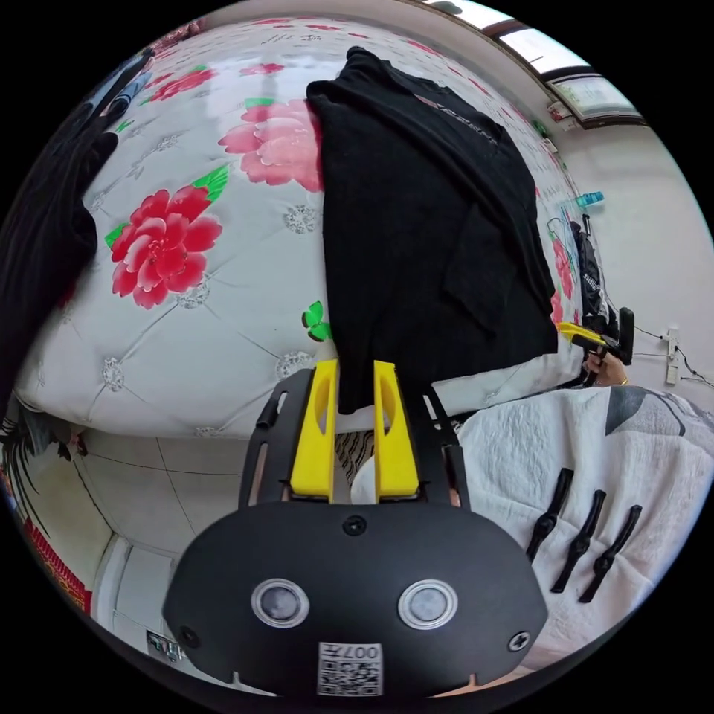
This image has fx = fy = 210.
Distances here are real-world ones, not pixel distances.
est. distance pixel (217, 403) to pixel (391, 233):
0.220 m
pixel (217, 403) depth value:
0.150 m
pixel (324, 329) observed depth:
0.172 m
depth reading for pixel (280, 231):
0.153 m
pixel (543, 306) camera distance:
0.308 m
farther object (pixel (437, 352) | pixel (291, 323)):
Pixel (437, 352)
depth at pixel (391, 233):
0.178 m
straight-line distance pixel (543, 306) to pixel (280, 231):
0.459 m
